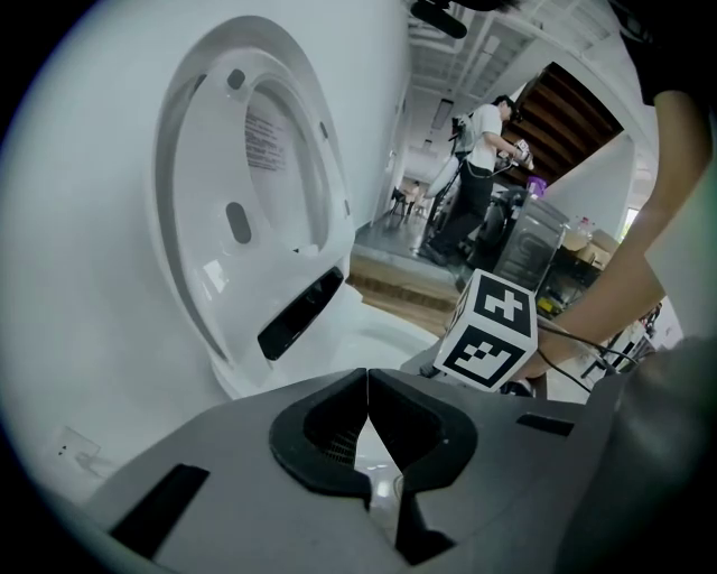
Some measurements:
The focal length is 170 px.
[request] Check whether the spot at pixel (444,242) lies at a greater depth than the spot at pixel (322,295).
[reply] Yes.
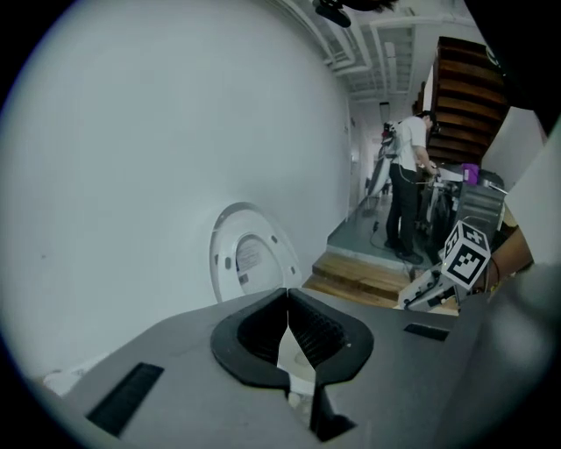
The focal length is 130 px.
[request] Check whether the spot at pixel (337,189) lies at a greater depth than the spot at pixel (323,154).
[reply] Yes.
